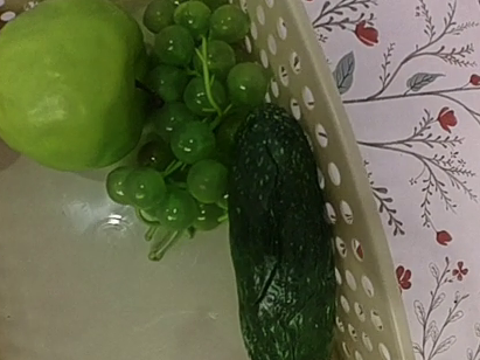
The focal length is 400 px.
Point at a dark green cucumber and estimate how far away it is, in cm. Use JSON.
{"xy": [280, 230], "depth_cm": 14.2}
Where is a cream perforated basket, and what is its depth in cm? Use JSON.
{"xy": [11, 286], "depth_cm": 19.1}
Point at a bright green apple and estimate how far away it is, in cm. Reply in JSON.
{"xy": [64, 64], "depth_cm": 13.1}
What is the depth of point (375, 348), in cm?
15.0
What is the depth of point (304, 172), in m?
0.146
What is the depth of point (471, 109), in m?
0.228
